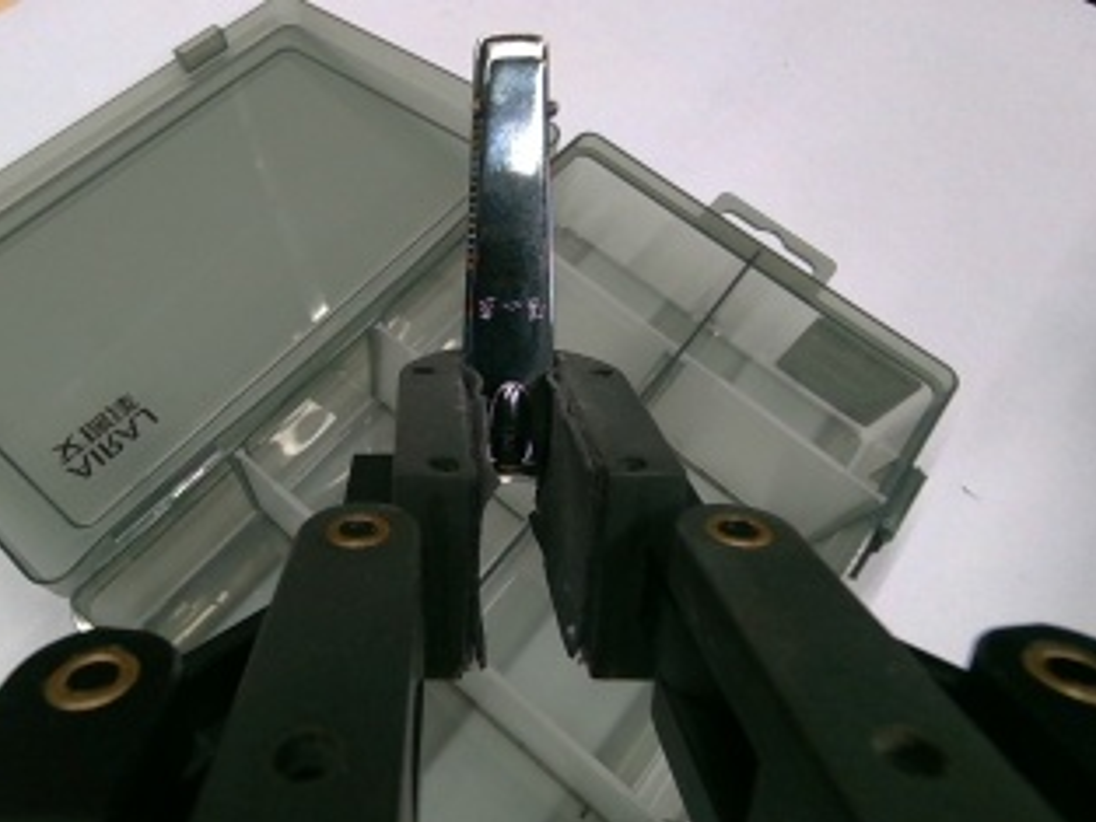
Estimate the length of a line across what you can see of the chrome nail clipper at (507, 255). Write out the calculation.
True size ≈ 1.3 cm
Opposite edges: (467, 255), (551, 255)
Apparent size = 551 - 467 = 84 px
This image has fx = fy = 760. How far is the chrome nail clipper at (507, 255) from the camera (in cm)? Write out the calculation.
Depth = focal length · true size / apparent size = 760 · 1.3 / 84 = 11.8 cm
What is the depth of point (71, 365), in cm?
22.0
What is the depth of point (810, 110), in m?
0.309
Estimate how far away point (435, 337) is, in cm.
24.4
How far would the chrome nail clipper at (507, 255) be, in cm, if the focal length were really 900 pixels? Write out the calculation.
Depth = focal length · true size / apparent size = 900 · 1.3 / 84 = 13.9 cm
